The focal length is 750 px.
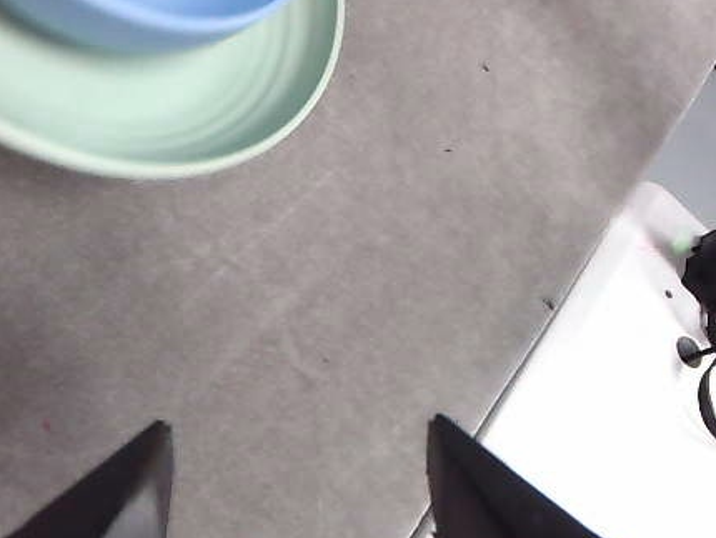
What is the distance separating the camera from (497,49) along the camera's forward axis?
1.681ft

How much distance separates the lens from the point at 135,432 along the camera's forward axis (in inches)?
11.86

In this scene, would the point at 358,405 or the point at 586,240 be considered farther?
the point at 586,240

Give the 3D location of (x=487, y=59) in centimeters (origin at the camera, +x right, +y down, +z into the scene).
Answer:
(8.4, -13.8, 50.4)

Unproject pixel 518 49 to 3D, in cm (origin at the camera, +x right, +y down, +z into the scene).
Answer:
(10.9, -15.0, 52.4)

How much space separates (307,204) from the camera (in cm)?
38.6

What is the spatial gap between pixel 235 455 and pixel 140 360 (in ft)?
0.186

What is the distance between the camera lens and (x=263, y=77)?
35.9cm

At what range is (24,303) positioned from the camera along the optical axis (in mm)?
296

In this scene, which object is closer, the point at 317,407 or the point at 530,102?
the point at 317,407

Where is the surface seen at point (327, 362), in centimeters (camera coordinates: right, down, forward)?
(-1.5, 4.4, 35.8)

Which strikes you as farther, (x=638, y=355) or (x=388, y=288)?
(x=638, y=355)

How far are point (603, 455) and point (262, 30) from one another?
28.5cm

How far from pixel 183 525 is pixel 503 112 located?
0.323 m

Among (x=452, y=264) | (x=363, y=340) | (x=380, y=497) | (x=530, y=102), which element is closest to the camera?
(x=380, y=497)

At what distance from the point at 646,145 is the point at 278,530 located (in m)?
0.388

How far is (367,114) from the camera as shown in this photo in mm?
431

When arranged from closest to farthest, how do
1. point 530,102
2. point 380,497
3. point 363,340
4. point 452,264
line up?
point 380,497 < point 363,340 < point 452,264 < point 530,102

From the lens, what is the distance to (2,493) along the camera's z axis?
0.269 meters

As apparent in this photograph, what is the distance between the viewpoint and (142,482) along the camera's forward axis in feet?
0.327

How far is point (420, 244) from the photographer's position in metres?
0.415

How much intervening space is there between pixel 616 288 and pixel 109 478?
1.392ft

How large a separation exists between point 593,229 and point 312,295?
21.2cm
